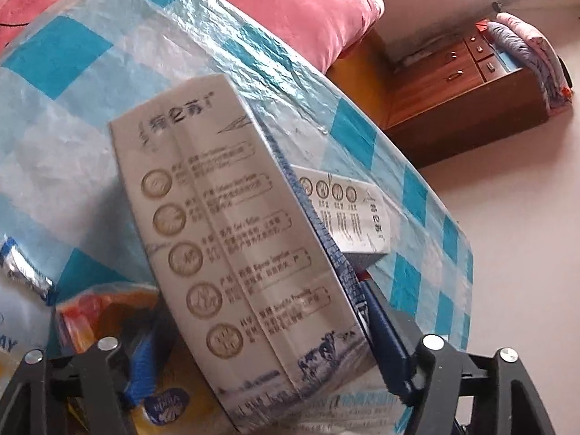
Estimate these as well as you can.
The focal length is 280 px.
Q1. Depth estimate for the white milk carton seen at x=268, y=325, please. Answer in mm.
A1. 79 millimetres.

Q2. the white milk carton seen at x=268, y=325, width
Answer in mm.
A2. 50 millimetres.

